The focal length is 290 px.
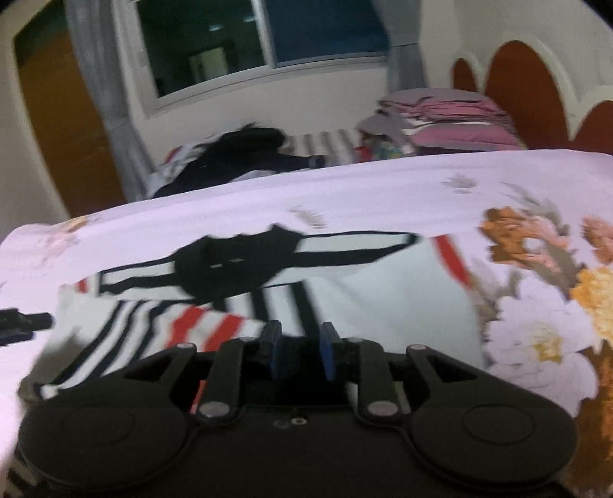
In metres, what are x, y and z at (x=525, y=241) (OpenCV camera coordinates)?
(0.252, -0.021, 0.247)

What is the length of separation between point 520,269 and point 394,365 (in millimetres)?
238

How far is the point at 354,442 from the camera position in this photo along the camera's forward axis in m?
0.047

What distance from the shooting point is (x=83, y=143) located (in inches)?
62.05

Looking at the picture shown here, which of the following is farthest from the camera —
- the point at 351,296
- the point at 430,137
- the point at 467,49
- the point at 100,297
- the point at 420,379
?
the point at 467,49

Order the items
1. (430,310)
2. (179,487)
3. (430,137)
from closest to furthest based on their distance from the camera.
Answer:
1. (179,487)
2. (430,310)
3. (430,137)

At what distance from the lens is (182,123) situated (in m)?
1.616

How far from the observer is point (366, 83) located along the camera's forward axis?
4.936 ft

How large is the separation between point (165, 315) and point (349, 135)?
5.032 feet

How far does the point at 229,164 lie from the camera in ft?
3.555

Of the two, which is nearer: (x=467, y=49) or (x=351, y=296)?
(x=351, y=296)

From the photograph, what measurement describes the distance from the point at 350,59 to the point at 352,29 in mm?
222

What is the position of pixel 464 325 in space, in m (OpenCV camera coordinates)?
(0.118, 0.047, 0.179)

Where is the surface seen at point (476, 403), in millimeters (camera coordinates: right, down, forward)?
(42, 34, 52)

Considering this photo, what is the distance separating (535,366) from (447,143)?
2.584 ft

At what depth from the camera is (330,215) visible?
0.349 metres

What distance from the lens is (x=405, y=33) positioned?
1.212m

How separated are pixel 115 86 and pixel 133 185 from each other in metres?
0.732

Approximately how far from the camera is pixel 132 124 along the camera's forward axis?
5.105 ft

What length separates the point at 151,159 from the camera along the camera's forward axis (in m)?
1.740

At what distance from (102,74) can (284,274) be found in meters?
1.972

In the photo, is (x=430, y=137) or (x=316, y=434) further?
(x=430, y=137)

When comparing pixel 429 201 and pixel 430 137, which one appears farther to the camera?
pixel 430 137
